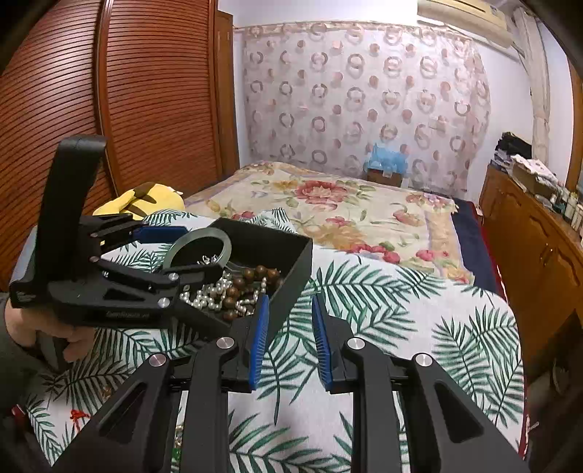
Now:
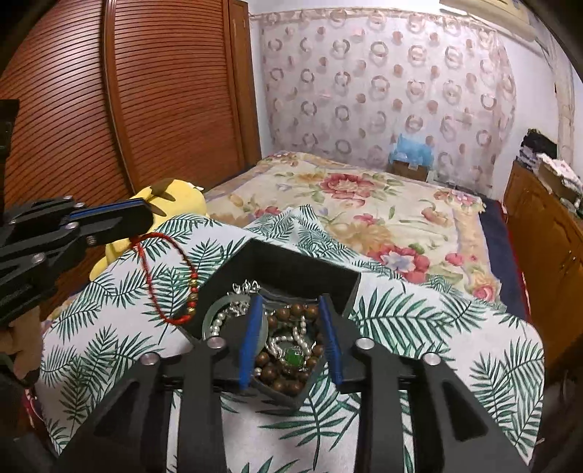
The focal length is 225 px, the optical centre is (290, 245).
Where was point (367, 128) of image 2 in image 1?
[343, 138]
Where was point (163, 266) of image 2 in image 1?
[143, 251]
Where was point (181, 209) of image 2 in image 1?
[161, 211]
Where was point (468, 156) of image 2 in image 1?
[442, 163]
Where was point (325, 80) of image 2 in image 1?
[303, 92]
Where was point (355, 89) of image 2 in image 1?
[331, 101]
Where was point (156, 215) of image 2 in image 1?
[138, 216]
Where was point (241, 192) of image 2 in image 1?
[219, 198]
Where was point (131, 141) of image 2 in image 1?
[117, 146]
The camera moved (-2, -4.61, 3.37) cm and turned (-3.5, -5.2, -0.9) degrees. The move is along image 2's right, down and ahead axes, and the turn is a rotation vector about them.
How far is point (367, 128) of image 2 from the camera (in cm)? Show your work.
Same point in image 1: (343, 138)
Lens distortion: too large to triangulate
Depth by eye ≈ 166.3 cm
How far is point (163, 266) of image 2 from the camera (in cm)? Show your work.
Same point in image 1: (143, 251)
Lens distortion: too large to triangulate
Depth by eye ≈ 30.3 cm
